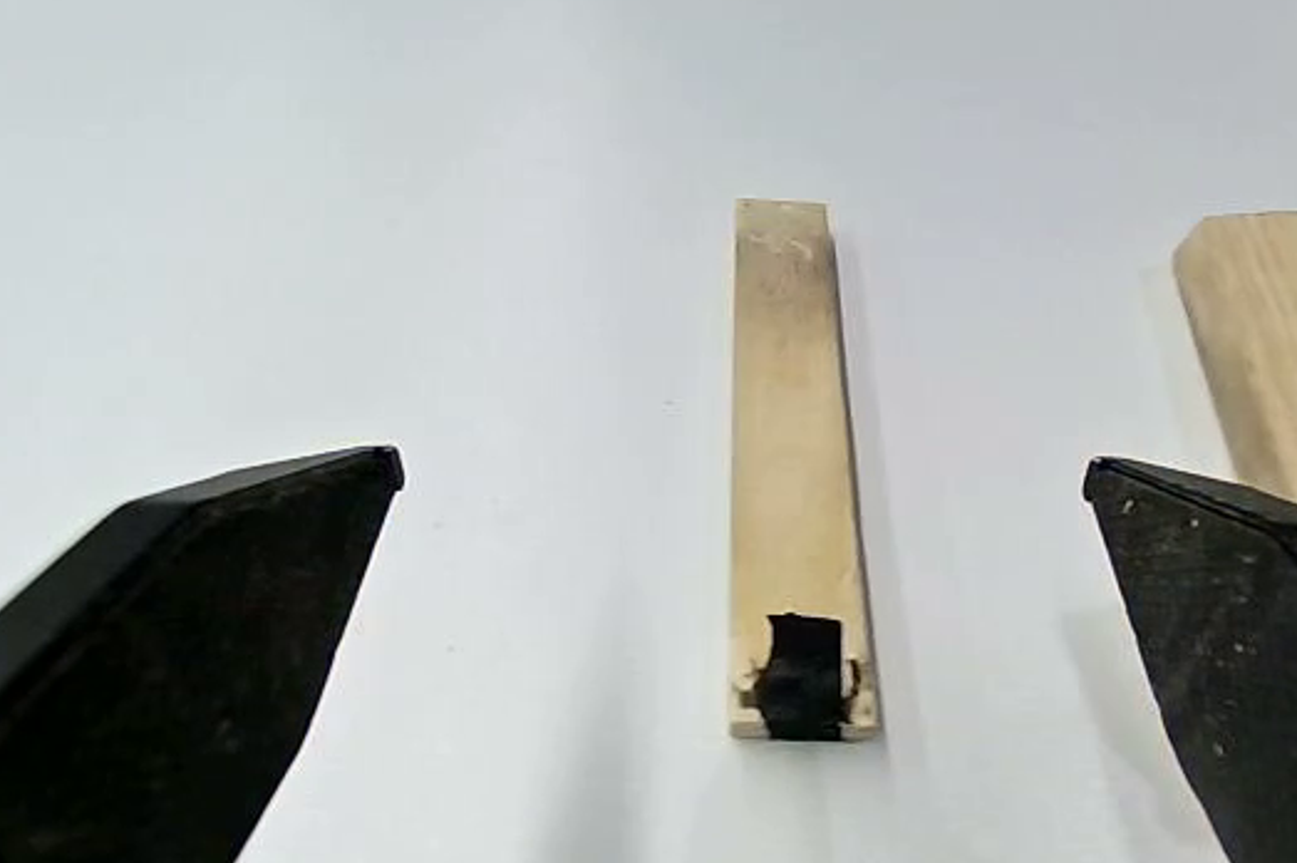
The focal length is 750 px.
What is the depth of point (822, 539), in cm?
14.6
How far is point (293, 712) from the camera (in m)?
0.076
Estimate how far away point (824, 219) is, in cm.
20.2
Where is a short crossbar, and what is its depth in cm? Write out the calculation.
Location: (789, 385)
Edge pixels: (732, 469), (854, 469)
Size in pixels = 854 - 732 = 122 px
Real size ≈ 2.5 cm
Distance = focal length × real size / size in pixels = 750 × 2.5 / 122 = 15.4 cm
